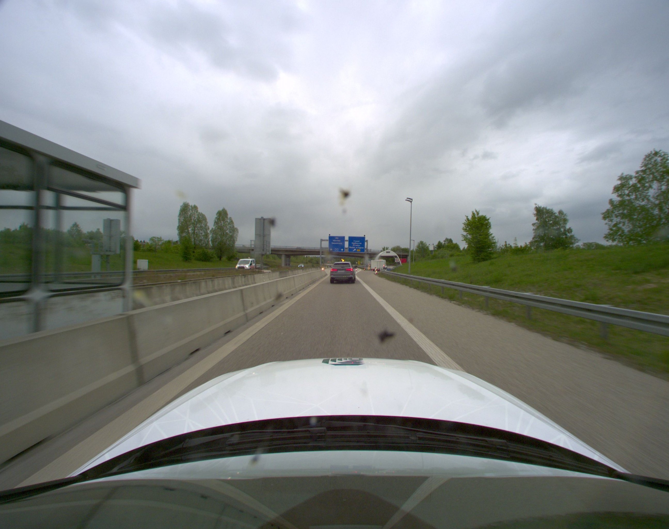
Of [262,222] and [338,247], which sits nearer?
[262,222]

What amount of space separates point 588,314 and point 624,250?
13.3m

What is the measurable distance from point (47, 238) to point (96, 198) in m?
0.82

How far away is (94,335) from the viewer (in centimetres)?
272

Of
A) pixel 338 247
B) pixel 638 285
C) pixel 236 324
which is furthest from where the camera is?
pixel 338 247

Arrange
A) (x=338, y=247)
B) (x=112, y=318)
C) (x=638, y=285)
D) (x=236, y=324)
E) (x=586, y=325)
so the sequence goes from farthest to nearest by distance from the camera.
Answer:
(x=338, y=247) → (x=638, y=285) → (x=586, y=325) → (x=236, y=324) → (x=112, y=318)

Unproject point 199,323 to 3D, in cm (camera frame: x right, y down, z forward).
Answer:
(-259, 109, 462)

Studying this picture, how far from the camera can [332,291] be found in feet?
46.9

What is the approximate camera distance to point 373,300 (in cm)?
1070

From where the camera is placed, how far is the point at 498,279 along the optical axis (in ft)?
48.9

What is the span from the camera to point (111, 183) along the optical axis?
11.2ft

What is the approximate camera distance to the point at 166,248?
6727 centimetres

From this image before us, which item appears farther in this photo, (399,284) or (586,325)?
(399,284)

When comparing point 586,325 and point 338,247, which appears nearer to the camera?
point 586,325

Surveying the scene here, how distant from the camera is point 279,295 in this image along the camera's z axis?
10316mm

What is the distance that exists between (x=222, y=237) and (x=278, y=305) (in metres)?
63.9

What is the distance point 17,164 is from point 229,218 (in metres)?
73.4

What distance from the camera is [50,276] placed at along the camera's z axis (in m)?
2.75

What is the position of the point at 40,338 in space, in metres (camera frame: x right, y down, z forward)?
(-2.70, 0.68, 2.27)

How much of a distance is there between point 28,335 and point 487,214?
34.6m

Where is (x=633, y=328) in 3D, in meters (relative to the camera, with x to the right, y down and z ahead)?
(4.76, 1.04, 4.04)

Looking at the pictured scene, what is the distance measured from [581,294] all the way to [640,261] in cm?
359

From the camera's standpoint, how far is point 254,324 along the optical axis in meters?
6.40
